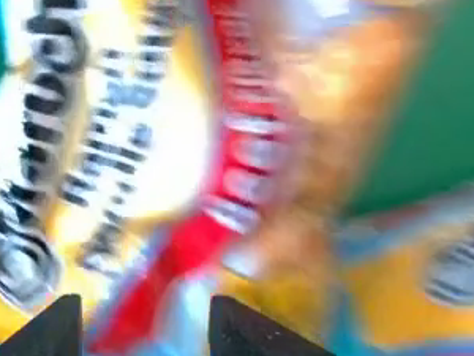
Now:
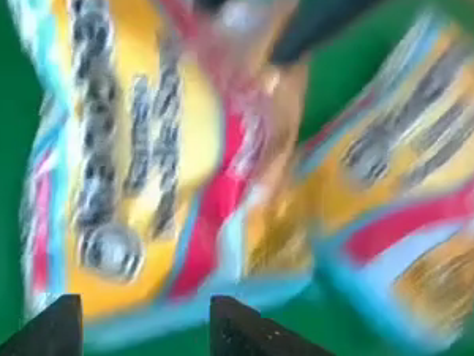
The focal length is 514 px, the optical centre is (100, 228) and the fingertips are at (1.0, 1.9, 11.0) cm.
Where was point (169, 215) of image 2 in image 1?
[110, 244]
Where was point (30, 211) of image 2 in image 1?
out of view
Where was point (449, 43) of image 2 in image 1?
out of view
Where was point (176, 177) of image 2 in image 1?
[132, 198]
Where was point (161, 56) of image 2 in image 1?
[150, 30]
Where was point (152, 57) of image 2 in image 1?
[135, 28]
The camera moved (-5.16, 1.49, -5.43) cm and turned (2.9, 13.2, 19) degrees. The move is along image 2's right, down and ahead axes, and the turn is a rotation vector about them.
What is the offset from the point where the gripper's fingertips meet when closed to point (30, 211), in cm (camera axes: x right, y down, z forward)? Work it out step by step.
In image 1: out of view, so can't triangulate
Depth by eye: about 17.7 cm
Right of the camera = (x - centre x) * depth / focal length = (30 - 100) * 17.7 / 514 = -2.4 cm
Down from the camera = (y - centre y) * depth / focal length = (211 - 228) * 17.7 / 514 = -0.6 cm
Offset = (right, down, depth) - fingertips = (-2.4, -0.6, 17.7) - (1.0, 1.9, 11.0) = (-3.4, -2.5, 6.7) cm
Would closing now pinch that exact spot? no
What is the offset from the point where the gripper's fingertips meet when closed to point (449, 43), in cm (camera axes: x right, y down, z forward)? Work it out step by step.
In image 1: out of view, so can't triangulate
Depth by eye: about 23.4 cm
Right of the camera: about 16.1 cm
Down from the camera: about -8.5 cm
Offset = (right, down, depth) - fingertips = (16.1, -8.5, 23.4) - (1.0, 1.9, 11.0) = (15.1, -10.4, 12.4) cm
Would closing now pinch that exact spot? no
